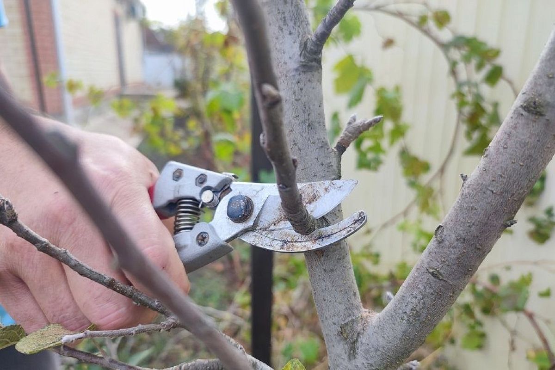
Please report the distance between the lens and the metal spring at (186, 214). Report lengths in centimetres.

38.7 cm

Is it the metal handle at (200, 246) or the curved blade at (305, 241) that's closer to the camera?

the curved blade

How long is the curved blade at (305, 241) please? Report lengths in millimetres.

67 mm

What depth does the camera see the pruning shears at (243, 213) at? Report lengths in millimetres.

349 mm

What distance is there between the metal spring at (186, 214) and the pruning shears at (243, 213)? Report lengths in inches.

2.2 in

